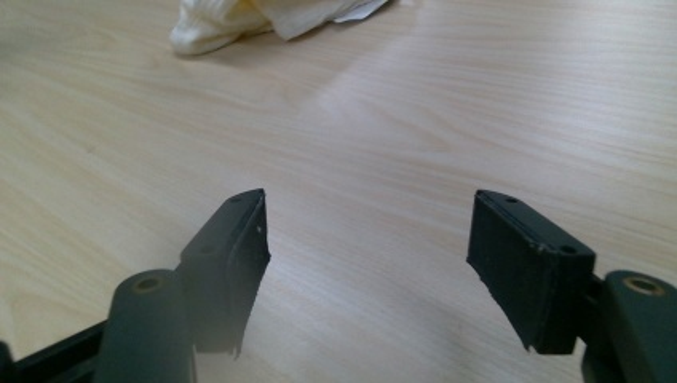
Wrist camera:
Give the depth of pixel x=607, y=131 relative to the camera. 6.8 inches.
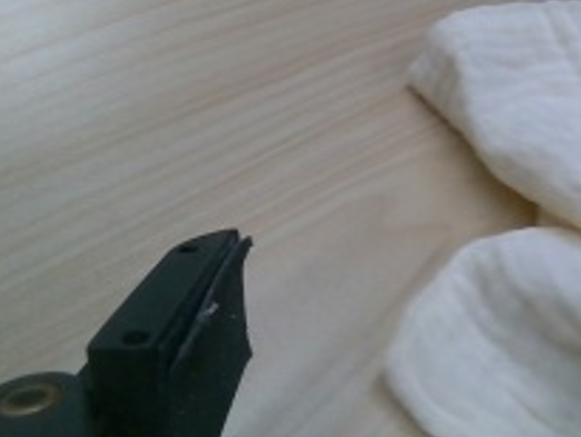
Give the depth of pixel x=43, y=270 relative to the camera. 6.6 inches.
